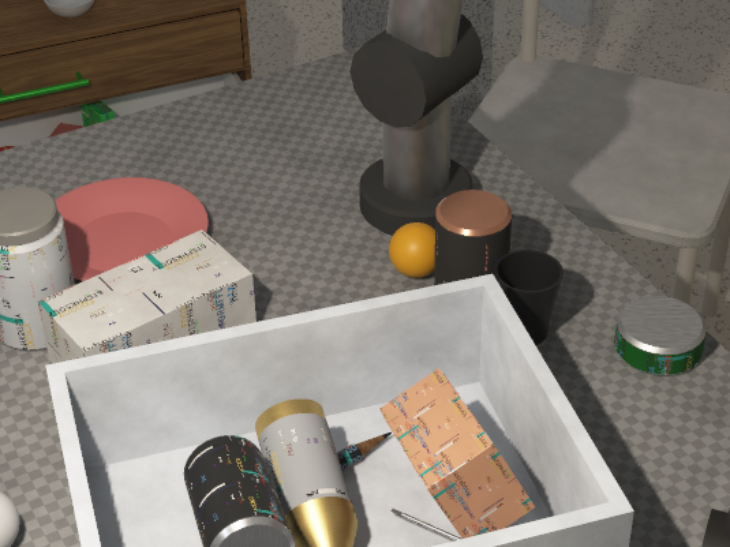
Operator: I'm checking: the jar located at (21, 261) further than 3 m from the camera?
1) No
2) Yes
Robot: 1
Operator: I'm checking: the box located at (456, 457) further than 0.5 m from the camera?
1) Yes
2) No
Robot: 1
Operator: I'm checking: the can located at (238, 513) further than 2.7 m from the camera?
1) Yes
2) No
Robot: 2
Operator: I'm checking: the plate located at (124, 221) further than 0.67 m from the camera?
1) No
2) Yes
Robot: 2
